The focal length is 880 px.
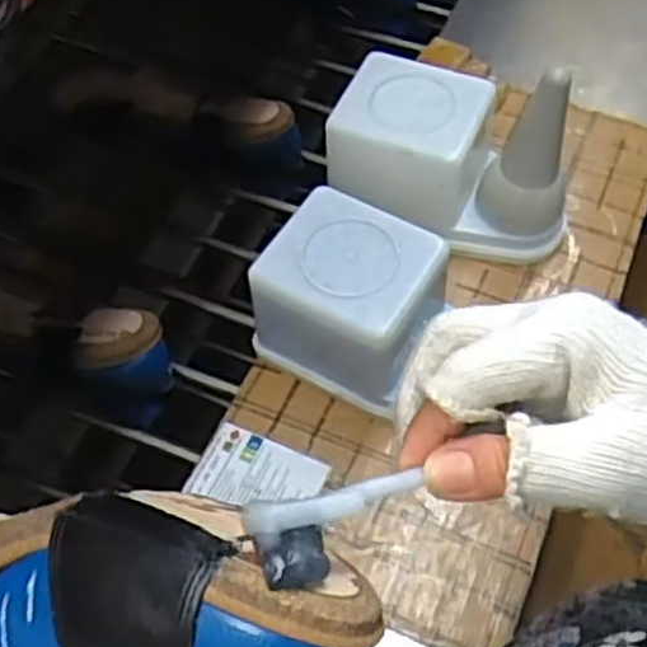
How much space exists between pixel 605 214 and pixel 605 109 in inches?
5.88

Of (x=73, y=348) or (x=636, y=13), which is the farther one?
(x=636, y=13)

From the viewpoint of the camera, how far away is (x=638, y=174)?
0.771 meters

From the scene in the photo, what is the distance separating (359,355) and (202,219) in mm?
608

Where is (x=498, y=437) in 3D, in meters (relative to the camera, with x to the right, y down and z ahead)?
(0.056, 0.037, 0.284)

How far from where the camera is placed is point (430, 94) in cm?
68.0

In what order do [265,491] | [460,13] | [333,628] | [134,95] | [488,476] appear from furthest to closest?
[460,13] → [134,95] → [265,491] → [488,476] → [333,628]

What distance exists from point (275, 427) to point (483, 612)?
0.190 metres

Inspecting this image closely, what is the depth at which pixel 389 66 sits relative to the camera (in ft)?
2.278

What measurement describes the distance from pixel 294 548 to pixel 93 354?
45.9 cm

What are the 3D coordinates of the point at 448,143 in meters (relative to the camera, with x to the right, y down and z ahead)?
(0.092, -0.133, 0.647)

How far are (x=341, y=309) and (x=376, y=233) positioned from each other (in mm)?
68

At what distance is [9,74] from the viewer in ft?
3.183

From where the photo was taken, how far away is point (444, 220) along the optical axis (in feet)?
2.271

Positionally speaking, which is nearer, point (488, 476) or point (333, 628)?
point (333, 628)

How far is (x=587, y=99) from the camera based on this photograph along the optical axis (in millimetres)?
836

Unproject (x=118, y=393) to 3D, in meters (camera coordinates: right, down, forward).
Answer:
(-0.155, 0.053, 0.676)

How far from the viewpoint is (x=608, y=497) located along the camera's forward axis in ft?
0.895

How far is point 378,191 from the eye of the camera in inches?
27.40

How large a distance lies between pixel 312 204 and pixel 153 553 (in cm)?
41.4

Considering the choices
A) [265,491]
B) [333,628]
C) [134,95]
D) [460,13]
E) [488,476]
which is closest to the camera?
[333,628]

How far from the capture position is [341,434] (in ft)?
2.088

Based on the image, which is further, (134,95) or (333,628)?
(134,95)
